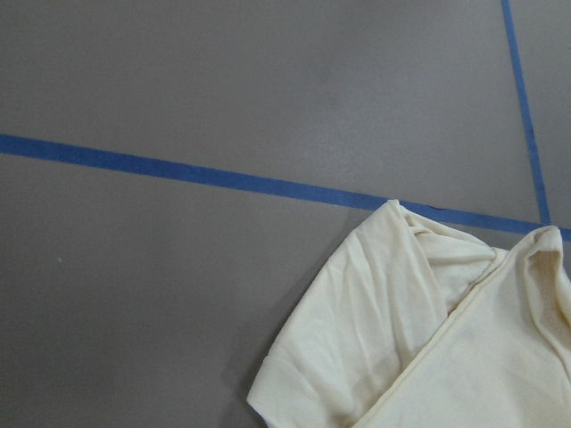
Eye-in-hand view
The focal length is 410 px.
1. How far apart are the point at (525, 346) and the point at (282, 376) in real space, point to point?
Roughly 156 millimeters in a straight line.
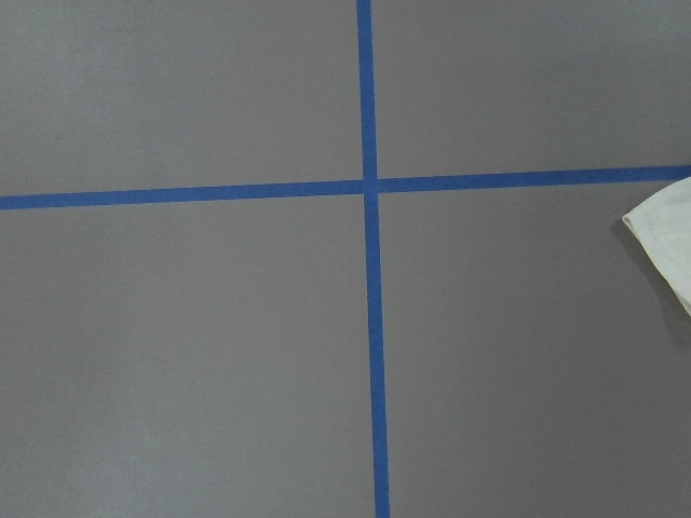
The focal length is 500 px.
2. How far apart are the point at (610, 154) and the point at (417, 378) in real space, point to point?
Roughly 201 millimeters in a straight line.
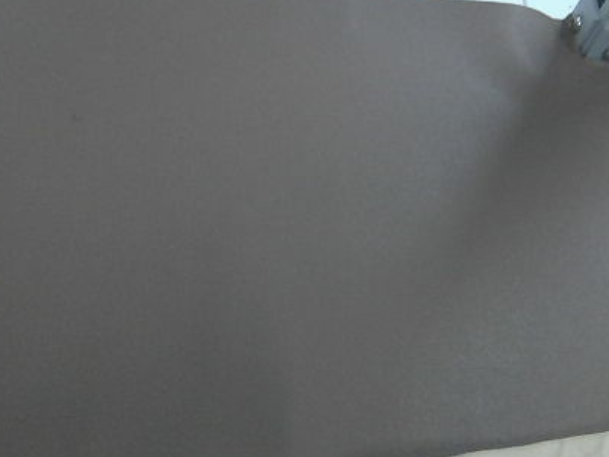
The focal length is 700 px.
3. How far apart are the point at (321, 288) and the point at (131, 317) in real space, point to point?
Roughly 75 millimeters in a straight line.
